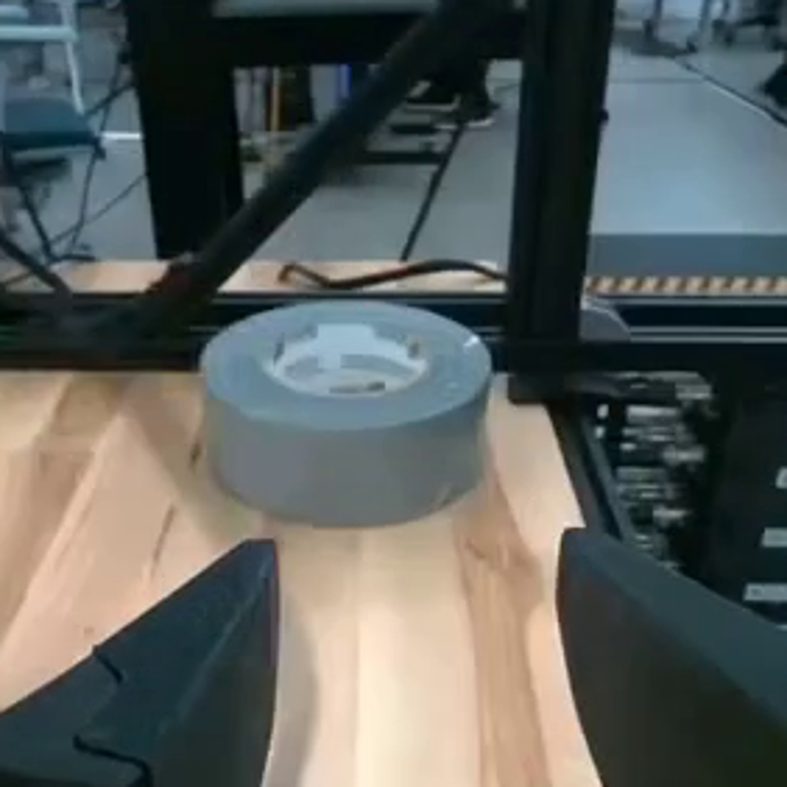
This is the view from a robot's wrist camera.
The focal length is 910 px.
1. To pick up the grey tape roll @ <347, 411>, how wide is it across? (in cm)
12.8 cm
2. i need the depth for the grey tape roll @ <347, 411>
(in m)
0.395 m
